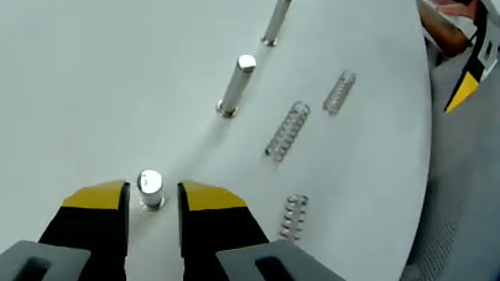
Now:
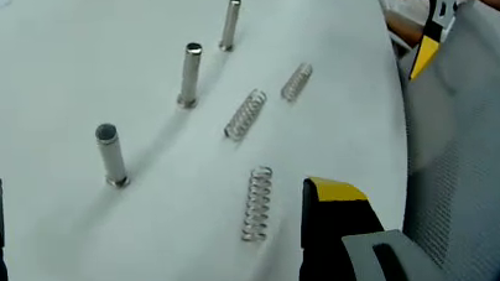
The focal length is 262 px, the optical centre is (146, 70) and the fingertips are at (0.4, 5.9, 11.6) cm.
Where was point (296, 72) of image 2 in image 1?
[339, 81]
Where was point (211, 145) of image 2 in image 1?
[251, 164]
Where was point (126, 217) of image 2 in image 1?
[163, 241]
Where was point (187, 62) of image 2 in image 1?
[236, 77]
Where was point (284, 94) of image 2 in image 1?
[325, 106]
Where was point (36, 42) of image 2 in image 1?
[56, 22]
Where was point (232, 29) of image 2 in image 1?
[278, 25]
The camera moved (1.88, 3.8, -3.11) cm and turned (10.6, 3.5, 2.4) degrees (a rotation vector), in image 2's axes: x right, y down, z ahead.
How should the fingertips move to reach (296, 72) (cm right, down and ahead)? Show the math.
In image 1: (339, 81)
Lens distortion: noticeable, but triangulation still works here
Without the rotation = (339, 81) rotated by (-10.6, -3.5, -2.4) degrees = (320, 121)
Shift in y = 121 - 72 = 49 px
Pixels from centre = 121 - 70 = 51 px
Depth = (focal length * move down - pixels from centre * move ahead) / shift = (262 * 3.8 - 51 * (-3.11)) / 49 = (995.6 - (-158.61)) / 49 = 1154.21 / 49 = 23.6 cm
Right of the camera ~ 15.2 cm
Down from the camera ~ 0.2 cm
Offset = (right, down, depth) - fingertips = (15.2, 0.2, 23.6) - (0.4, 5.9, 11.6) = (14.8, -5.7, 12.0) cm
Is that point where the fingertips would close? no
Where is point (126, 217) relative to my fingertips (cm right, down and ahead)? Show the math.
In image 1: (163, 241)
Lens distortion: too large to triangulate
Estimated depth ~ 15.0 cm
Right of the camera ~ -1.3 cm
Down from the camera ~ 9.5 cm
Offset = (right, down, depth) - fingertips = (-1.3, 9.5, 15.0) - (0.4, 5.9, 11.6) = (-1.7, 3.6, 3.4) cm
Is that point where the fingertips would close? no
